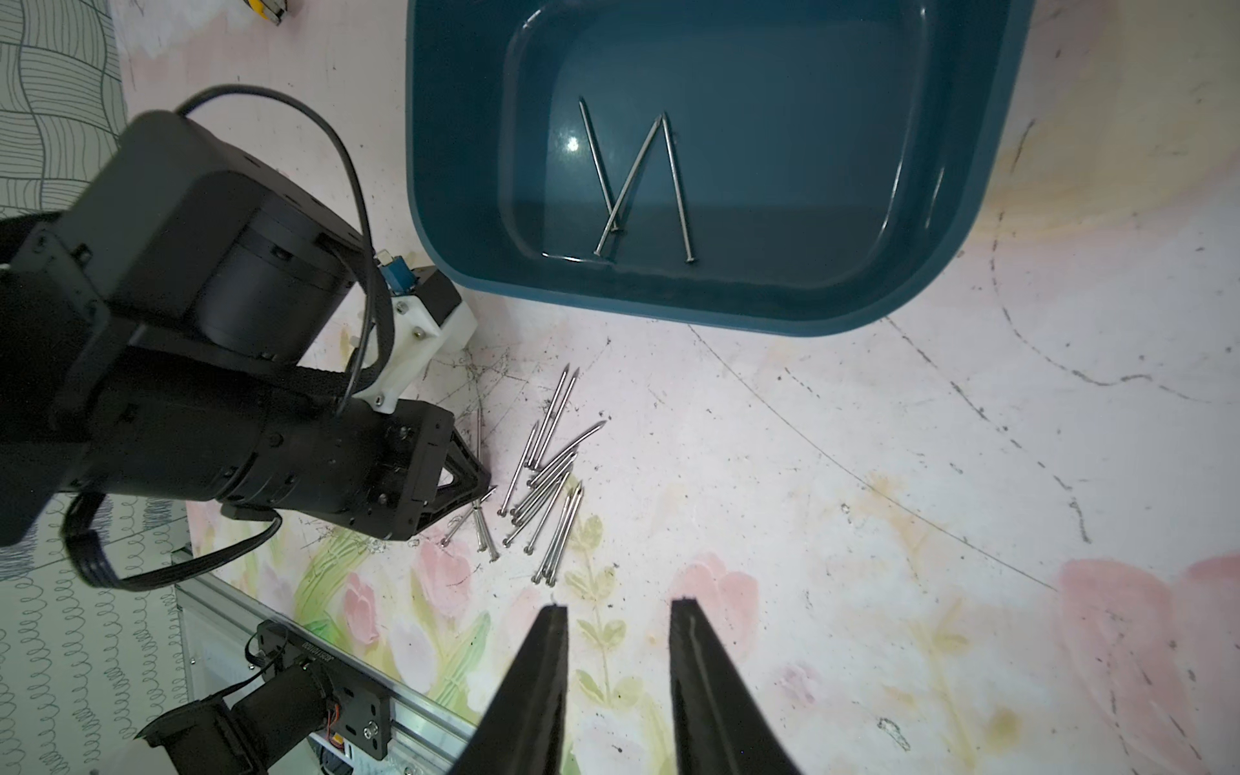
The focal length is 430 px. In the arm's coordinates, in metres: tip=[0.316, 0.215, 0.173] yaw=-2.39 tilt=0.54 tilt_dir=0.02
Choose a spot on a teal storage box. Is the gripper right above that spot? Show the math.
Teal storage box: pixel (457, 135)
Where the gripper would land: (736, 446)
Offset right in the picture ≈ -0.145 m
Offset up in the picture ≈ 0.158 m
Picture right, in the arm's axes = (cos(yaw), sin(yaw)) = (cos(-2.39), sin(-2.39)) = (-0.731, -0.683)
Picture up, in the arm's axes = (-sin(yaw), cos(yaw)) = (0.683, -0.731)
Move = offset right * picture right + offset up * picture up = -0.145 * (-0.731, -0.683) + 0.158 * (0.683, -0.731) = (0.214, -0.016) m
Target = tip + move = (0.316, 0.215) + (0.214, -0.016) = (0.530, 0.199) m
Distance to move = sqrt(0.214^2 + (-0.016)^2) = 0.215 m
Lined up (within 0.02 m)? 0.215 >= 0.02, so no
